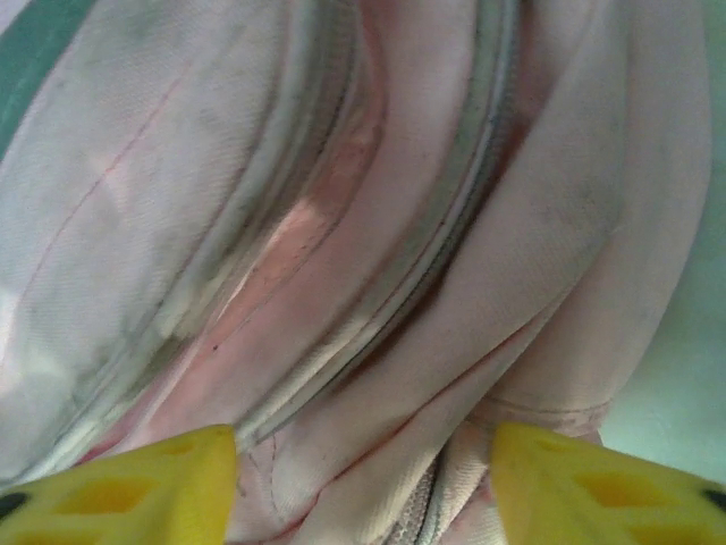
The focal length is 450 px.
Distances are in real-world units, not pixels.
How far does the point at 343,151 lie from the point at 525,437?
68 millimetres

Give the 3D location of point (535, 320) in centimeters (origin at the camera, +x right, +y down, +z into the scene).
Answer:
(3.5, 0.9, 9.1)

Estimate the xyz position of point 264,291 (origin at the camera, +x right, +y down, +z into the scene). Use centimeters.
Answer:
(-2.3, 0.3, 10.5)

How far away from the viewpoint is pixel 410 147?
9.6 centimetres

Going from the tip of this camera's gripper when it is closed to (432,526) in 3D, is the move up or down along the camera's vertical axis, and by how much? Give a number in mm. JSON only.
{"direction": "down", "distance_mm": 19}

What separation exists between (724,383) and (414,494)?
0.252ft

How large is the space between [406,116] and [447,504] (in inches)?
3.30

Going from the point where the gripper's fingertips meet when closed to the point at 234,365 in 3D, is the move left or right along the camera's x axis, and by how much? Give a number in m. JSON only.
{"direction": "left", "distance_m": 0.031}

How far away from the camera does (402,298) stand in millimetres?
96

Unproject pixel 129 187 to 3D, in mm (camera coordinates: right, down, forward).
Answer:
(-51, -20, 97)

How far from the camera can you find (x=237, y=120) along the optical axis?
0.088 m

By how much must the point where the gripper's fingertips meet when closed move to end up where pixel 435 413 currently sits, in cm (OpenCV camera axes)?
(1.4, -0.7, 0.0)

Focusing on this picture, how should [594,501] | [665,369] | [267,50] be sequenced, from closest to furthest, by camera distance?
[594,501]
[267,50]
[665,369]

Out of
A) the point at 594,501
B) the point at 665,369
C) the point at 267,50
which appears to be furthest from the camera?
the point at 665,369

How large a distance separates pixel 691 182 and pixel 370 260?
70 mm

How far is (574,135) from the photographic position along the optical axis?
0.091 meters

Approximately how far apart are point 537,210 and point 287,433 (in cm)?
7.4

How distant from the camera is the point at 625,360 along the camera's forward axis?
96 mm

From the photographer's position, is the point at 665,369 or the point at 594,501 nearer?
the point at 594,501

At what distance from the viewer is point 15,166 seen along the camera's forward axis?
0.099m

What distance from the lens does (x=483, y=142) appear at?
0.303 feet

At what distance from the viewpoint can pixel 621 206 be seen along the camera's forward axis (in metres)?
0.091

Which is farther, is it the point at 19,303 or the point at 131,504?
the point at 19,303

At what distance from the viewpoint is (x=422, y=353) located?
0.094 meters

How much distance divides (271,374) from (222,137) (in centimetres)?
5.1

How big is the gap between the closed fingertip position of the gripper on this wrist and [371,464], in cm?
0.6
